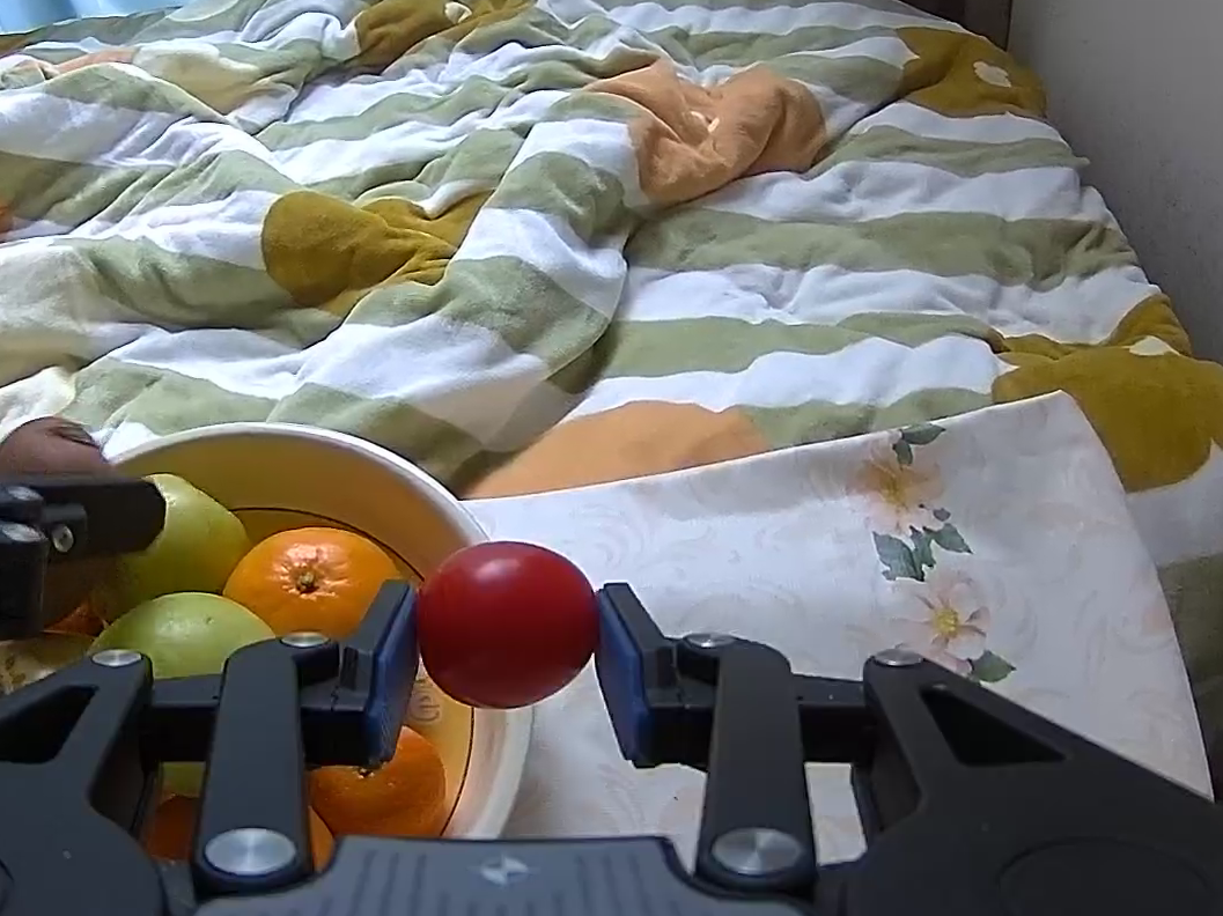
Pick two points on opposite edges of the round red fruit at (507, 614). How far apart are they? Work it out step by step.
Physical span ≈ 2.6 cm
Edge pixels: (507, 543), (507, 708)
Span in the image = 708 - 543 = 165 px
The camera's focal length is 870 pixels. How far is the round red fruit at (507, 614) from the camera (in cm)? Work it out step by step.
Depth = focal length * physical span / span in the image = 870 * 2.6 / 165 = 13.7 cm
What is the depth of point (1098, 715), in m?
0.21
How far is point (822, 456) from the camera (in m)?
0.30
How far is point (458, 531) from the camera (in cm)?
25.2
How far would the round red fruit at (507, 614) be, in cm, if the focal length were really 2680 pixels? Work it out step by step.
Depth = focal length * physical span / span in the image = 2680 * 2.6 / 165 = 42.2 cm
